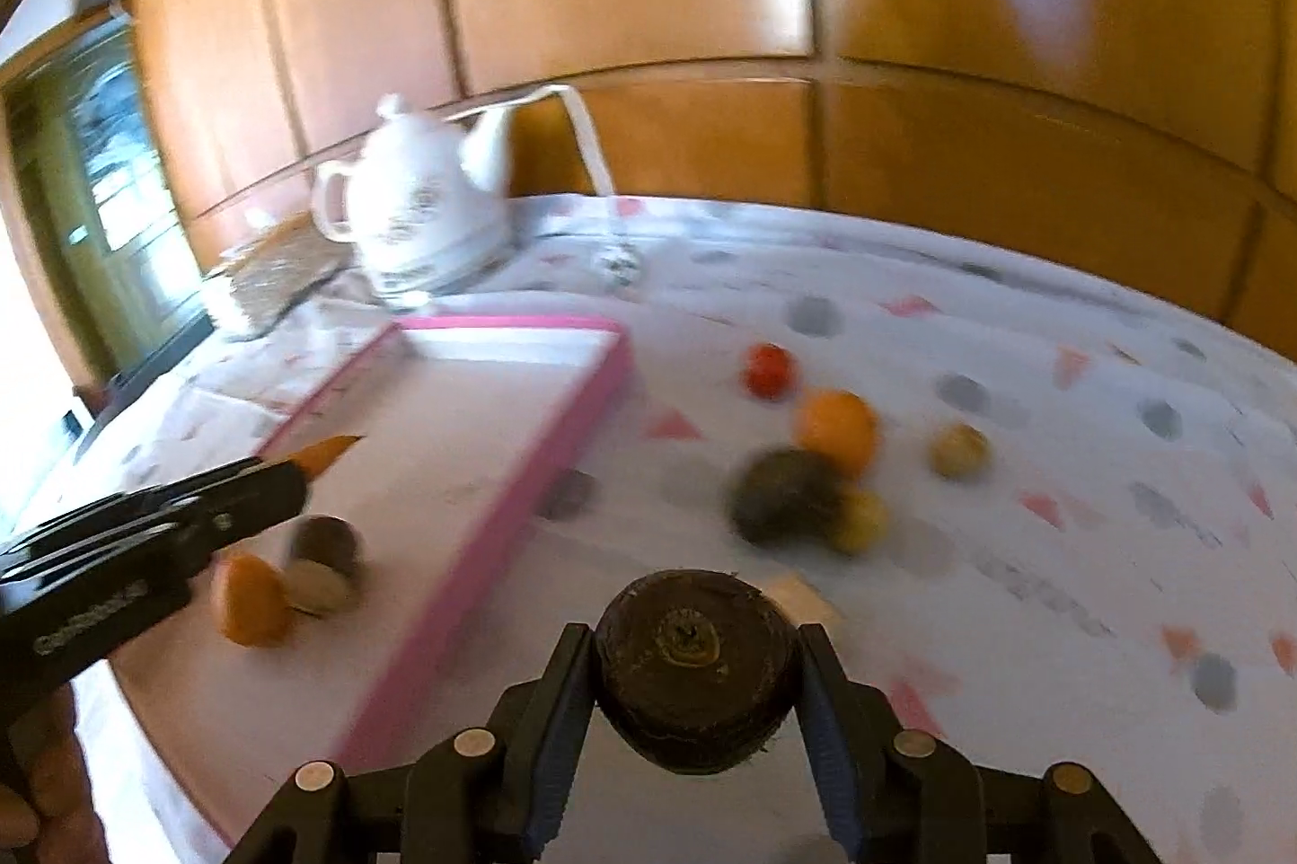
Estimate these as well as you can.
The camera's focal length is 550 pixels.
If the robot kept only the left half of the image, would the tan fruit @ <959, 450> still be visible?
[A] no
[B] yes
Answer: A
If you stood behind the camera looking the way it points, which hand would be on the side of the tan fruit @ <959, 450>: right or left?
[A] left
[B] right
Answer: B
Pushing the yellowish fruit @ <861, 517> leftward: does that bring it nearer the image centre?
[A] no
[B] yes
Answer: B
